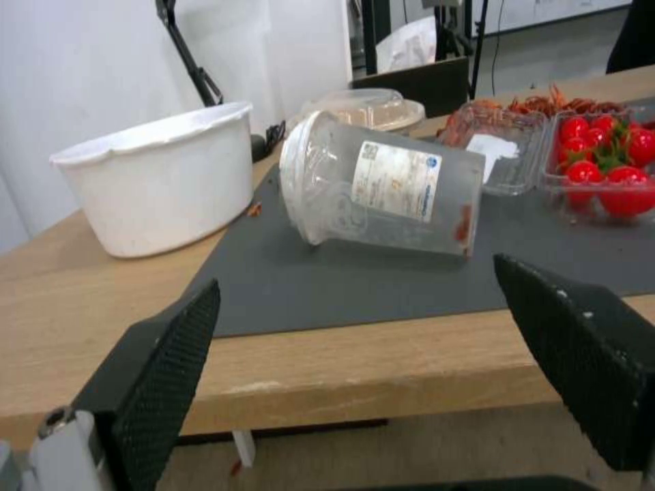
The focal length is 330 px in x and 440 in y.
Please report the distance between the lens and the spot at (557, 215). Answer: ~11.0 inches
Please report the distance between the lens and the spot at (619, 241). Answer: ~9.3 inches
Please report the distance between the lens and the spot at (559, 153). Answer: ~13.0 inches
